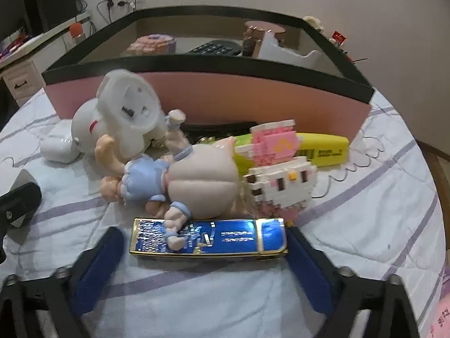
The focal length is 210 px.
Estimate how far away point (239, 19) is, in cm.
25.8
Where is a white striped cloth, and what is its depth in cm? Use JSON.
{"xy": [167, 320], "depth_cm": 8.1}
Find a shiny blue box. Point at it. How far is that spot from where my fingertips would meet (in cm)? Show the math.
Where the fingertips would meet: at (203, 230), depth ≈ 12.9 cm
Shiny blue box: at (240, 237), depth ≈ 9.6 cm
Ahead = object depth - fingertip depth = 9.6 - 12.9 = -3.3 cm
Right of the fingertips ≈ 1.7 cm
Down from the fingertips ≈ -0.5 cm
Straight-line distance = sqrt(ahead^2 + right^2 + down^2) = sqrt((-3.3)^2 + 1.7^2 + (-0.5)^2) = 3.7 cm
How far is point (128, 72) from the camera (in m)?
0.109
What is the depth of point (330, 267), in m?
0.068
